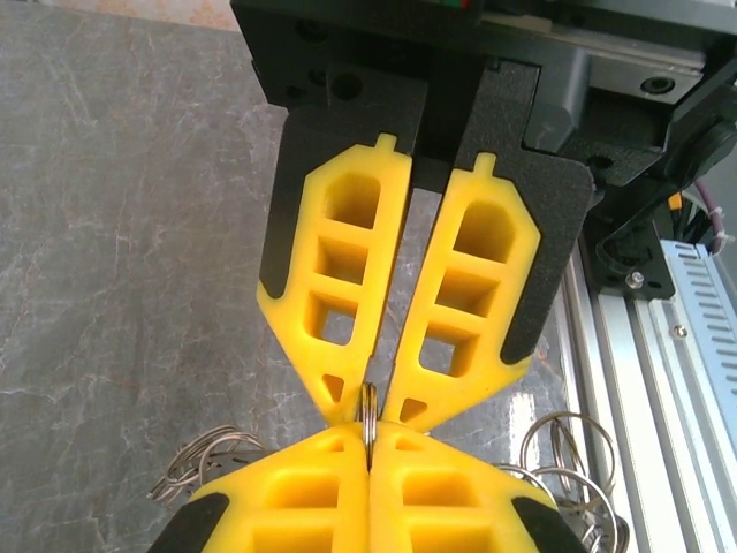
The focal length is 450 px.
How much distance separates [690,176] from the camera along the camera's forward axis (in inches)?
12.90

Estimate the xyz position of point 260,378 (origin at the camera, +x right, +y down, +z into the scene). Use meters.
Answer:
(-0.070, 0.069, 0.311)

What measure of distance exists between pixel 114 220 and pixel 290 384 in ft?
0.712

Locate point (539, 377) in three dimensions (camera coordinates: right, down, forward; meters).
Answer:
(0.127, 0.072, 0.325)

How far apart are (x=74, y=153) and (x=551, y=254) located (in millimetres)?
479

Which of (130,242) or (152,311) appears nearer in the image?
(152,311)

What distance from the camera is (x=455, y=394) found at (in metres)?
0.093

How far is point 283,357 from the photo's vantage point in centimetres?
32.1

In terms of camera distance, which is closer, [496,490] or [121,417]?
[496,490]

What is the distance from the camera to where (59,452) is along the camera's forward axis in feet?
0.899

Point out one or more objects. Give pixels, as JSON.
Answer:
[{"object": "keyring", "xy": [369, 413]}]

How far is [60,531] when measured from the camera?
0.820 ft

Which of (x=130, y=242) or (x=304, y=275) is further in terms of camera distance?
(x=130, y=242)

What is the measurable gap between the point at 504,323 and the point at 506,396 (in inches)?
9.71

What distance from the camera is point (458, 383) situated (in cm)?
9.3

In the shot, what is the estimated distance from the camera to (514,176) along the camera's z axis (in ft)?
0.285

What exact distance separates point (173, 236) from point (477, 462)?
1.179 ft

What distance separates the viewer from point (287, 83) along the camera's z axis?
11.3 centimetres
